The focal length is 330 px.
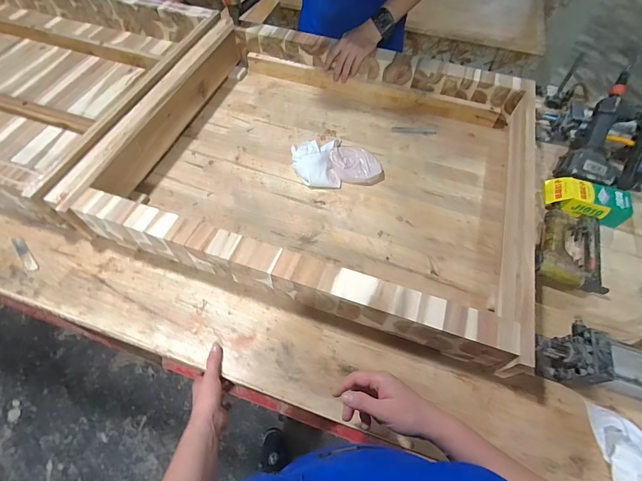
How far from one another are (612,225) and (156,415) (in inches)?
59.05

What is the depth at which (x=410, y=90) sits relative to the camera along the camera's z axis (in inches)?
34.38

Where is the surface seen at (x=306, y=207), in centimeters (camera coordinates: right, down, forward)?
(-3.1, -7.2, 73.3)

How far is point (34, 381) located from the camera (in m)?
1.278

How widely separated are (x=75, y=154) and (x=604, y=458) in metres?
1.055

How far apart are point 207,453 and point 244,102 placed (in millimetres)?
805

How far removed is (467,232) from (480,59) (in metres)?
1.266

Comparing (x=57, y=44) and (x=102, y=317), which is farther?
(x=57, y=44)

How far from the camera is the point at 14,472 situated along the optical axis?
1.116 m

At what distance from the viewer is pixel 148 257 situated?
2.154ft

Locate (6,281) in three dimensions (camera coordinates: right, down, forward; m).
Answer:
(-0.589, 0.076, 0.623)

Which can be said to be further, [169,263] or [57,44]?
[57,44]

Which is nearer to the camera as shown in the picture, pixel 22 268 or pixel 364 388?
pixel 364 388

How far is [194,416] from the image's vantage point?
1.588 ft

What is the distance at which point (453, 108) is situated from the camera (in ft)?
2.787

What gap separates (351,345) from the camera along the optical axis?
58.3 centimetres

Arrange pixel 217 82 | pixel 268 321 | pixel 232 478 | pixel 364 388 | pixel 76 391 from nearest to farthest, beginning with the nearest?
pixel 364 388 → pixel 268 321 → pixel 217 82 → pixel 232 478 → pixel 76 391

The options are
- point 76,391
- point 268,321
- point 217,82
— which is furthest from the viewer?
point 76,391

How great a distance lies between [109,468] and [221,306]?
1.003 meters

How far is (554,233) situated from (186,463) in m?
0.752

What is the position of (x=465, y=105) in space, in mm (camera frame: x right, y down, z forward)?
(364, -340, 840)

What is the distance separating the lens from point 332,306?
567mm

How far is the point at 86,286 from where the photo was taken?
623mm
